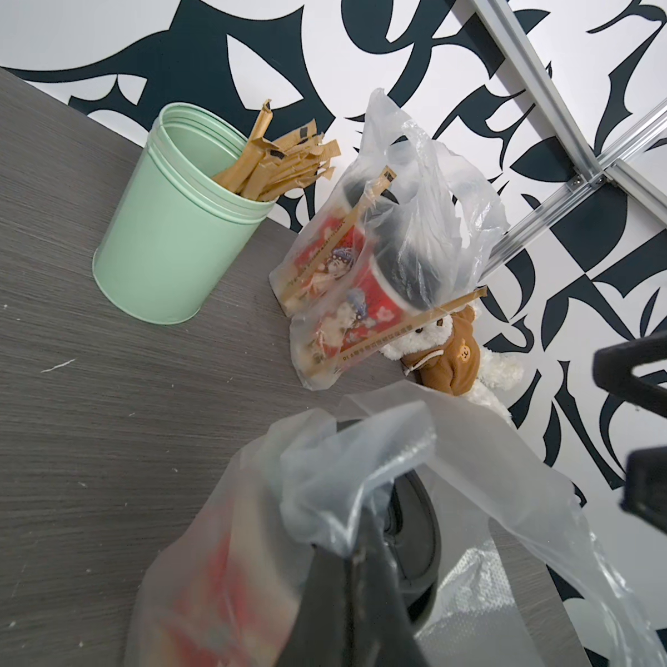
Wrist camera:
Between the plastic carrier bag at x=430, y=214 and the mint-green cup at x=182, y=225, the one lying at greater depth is the plastic carrier bag.
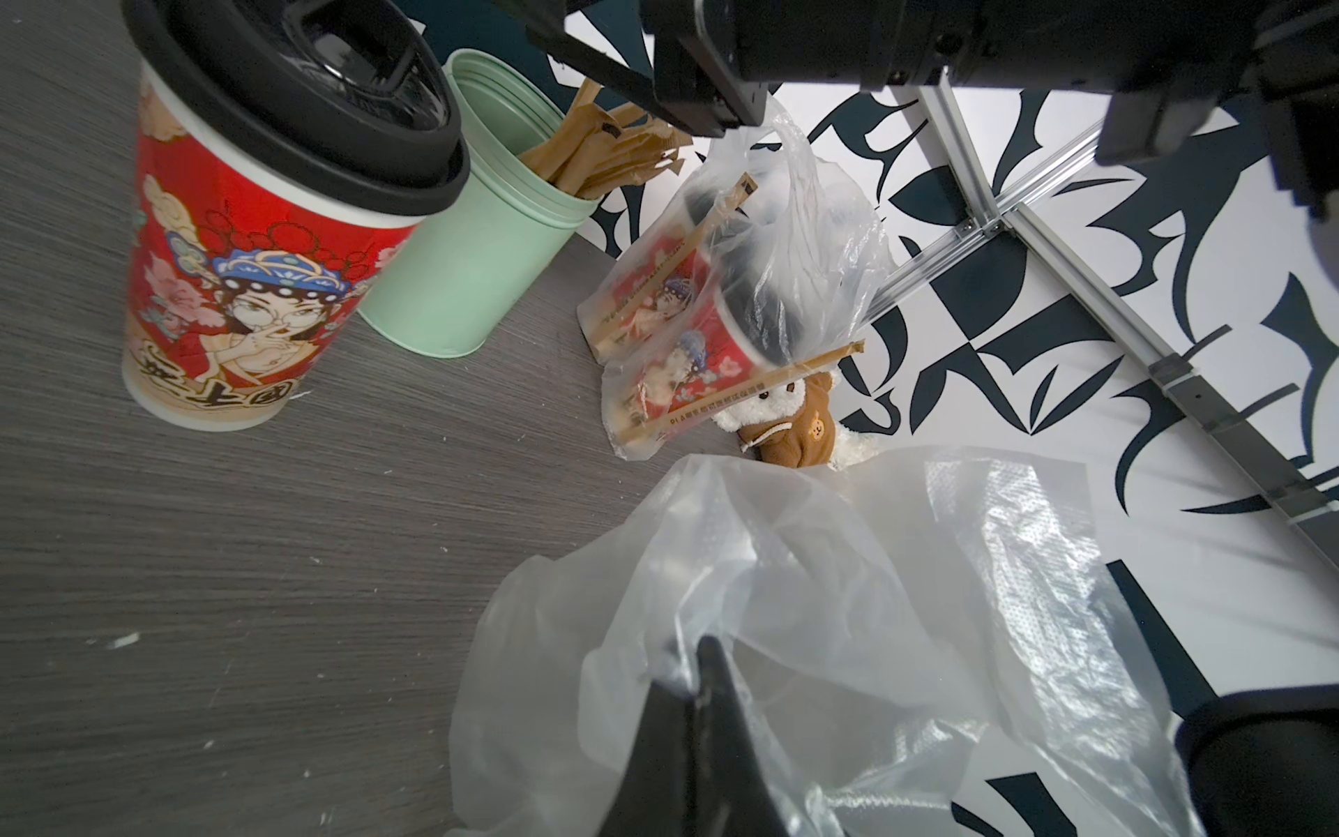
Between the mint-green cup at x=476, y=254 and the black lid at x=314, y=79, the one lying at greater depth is the mint-green cup.
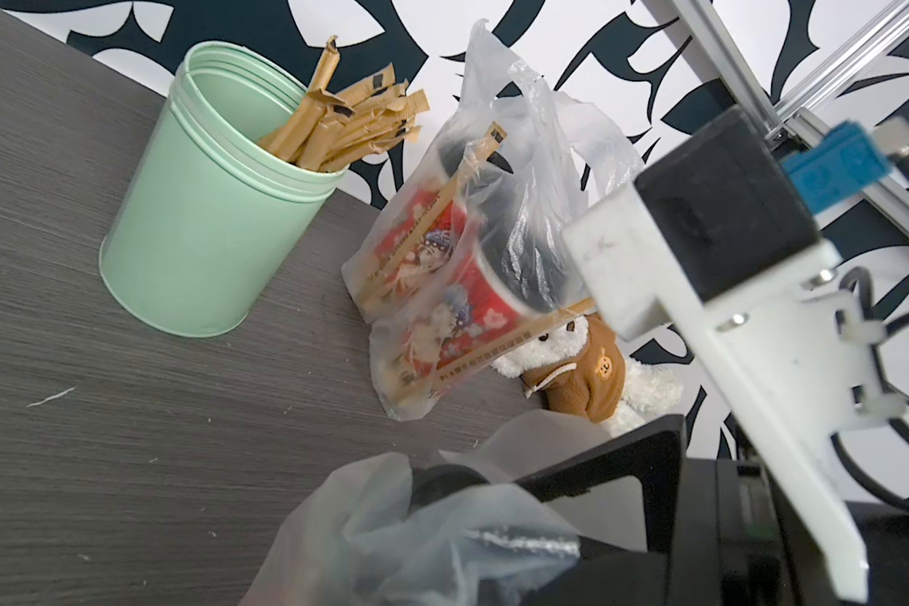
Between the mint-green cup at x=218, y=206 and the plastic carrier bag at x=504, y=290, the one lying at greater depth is the plastic carrier bag.
